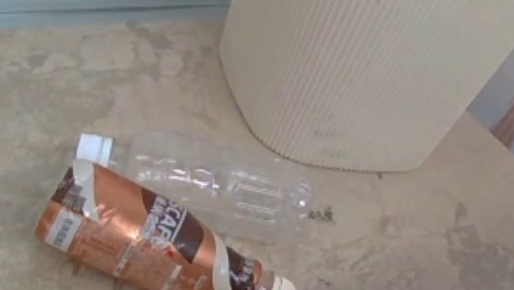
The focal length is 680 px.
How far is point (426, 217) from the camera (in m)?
0.626
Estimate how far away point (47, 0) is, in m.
0.682
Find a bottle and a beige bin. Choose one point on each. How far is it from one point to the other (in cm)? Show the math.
Bottle: at (251, 194), depth ~ 46.8 cm
Beige bin: at (371, 20), depth ~ 49.7 cm
Difference across the image ~ 15.5 cm
Depth difference = 49.7 - 46.8 = 2.9 cm
Total distance = sqrt(difference across the image**2 + depth difference**2) = sqrt(15.5**2 + 2.9**2) = 15.8 cm
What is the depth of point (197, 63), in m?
0.640
